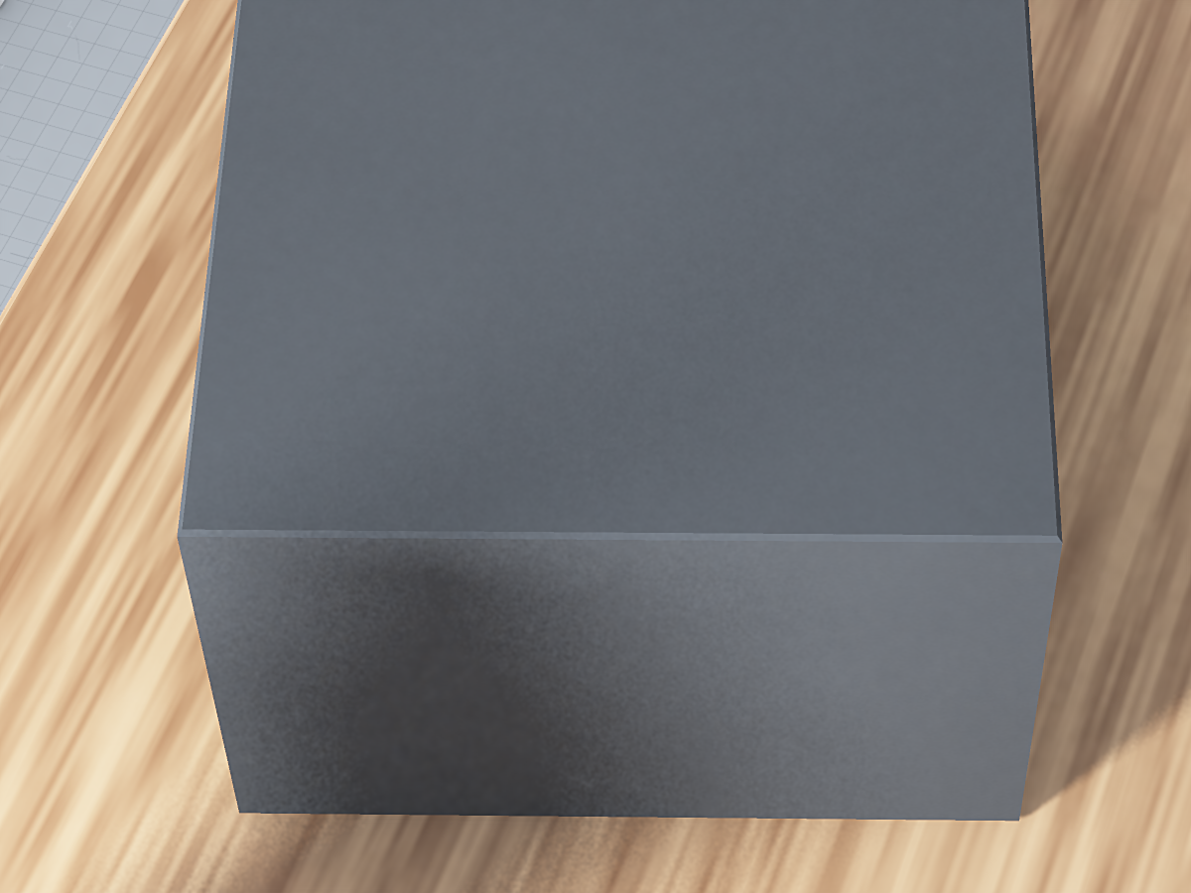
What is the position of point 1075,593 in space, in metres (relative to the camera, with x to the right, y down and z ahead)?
(0.086, 0.026, 0.620)

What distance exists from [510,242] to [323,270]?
0.03 m

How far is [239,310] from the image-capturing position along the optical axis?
0.55m

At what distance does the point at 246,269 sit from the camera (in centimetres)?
55.5

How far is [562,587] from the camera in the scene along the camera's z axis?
1.759 ft

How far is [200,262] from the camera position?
669 mm

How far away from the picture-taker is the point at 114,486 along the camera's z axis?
63.9 centimetres

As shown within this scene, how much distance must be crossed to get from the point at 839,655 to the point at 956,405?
0.149 ft

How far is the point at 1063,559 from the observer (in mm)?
625

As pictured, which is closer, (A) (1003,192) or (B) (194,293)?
(A) (1003,192)

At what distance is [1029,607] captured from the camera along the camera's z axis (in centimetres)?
53.8

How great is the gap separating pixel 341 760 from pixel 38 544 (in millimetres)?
85

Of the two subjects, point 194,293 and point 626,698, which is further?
point 194,293

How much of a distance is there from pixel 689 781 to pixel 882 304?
92mm

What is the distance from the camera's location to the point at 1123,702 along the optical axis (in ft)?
1.99

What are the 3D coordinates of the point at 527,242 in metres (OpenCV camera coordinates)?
(-0.011, -0.033, 0.557)

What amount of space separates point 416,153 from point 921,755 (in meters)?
0.13

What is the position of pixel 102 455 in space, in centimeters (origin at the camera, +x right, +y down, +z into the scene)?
(-9.2, 0.2, 64.3)

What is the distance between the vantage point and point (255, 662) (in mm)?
557
